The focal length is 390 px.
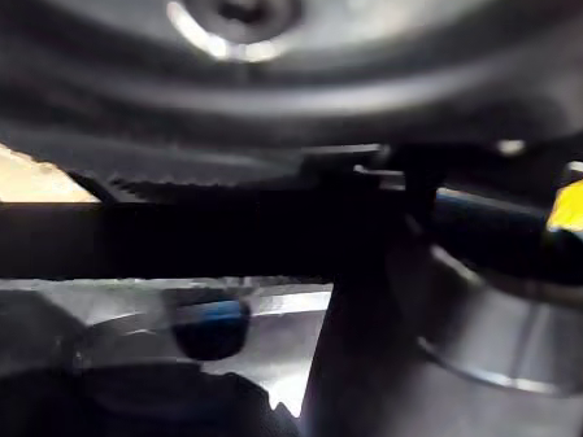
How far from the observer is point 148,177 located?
0.209 feet

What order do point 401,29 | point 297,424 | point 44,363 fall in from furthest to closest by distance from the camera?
point 44,363 → point 297,424 → point 401,29

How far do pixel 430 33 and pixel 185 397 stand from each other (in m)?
0.121

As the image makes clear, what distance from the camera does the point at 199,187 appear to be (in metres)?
0.087

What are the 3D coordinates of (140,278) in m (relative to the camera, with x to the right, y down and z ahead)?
(-0.032, 0.013, 0.080)

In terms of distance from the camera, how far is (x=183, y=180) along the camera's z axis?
0.066 meters

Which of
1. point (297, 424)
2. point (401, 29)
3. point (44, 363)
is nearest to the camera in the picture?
point (401, 29)

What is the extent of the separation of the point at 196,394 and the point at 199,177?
89 millimetres

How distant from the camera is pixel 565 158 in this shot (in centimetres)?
5.2

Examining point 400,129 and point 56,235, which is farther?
point 56,235

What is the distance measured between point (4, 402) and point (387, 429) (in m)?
0.123

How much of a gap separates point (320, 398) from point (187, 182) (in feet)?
0.160

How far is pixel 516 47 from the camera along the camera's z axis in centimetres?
4.6

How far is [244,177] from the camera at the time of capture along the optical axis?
0.207 ft

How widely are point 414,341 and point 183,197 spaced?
0.061 metres

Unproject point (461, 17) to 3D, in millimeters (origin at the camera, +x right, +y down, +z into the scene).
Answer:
(18, -21, 46)

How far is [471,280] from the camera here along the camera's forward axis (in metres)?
0.047

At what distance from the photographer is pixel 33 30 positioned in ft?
0.145

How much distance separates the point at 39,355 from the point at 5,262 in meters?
0.050

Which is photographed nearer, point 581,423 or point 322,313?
point 581,423

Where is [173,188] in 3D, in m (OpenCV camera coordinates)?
(-0.027, -0.007, 0.089)

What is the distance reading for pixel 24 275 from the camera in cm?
7.8

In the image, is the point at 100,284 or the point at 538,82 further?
the point at 100,284
